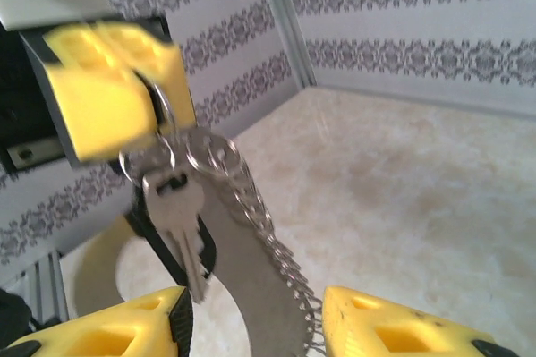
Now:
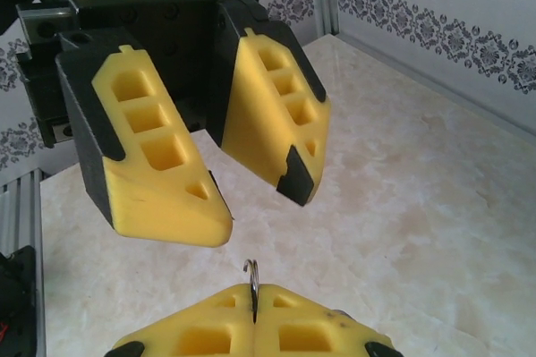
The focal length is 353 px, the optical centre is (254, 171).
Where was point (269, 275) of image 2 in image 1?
[309, 277]
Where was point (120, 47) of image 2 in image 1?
moved
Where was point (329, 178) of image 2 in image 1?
[341, 187]
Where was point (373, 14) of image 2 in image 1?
[343, 60]
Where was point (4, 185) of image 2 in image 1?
[22, 271]
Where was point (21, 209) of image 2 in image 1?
[42, 288]
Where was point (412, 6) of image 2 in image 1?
[374, 42]
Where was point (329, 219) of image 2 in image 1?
[351, 219]
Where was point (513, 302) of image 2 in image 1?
out of view
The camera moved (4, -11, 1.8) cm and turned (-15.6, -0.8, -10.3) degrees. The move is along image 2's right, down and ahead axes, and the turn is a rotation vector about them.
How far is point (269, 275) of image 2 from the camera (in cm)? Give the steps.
Same point in image 1: (309, 277)
Lens distortion: small
With the camera's turn undone = (309, 277) rotated by (15.6, 0.8, 10.3) degrees = (301, 187)
Shift in y = 187 − 275 = -88 px
Pixels from centre = 187 − 171 = 16 px
Depth = (focal length × move down − pixels from centre × move ahead) / shift = (353 × (-11) − 16 × 1.8) / (-88) = (-3883 − 28.8) / (-88) = -3911.8 / (-88) = 44.5 cm
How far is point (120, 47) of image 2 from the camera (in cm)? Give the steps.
Same point in image 1: it moved, so can't triangulate
Depth by eye ≈ 11.1 cm
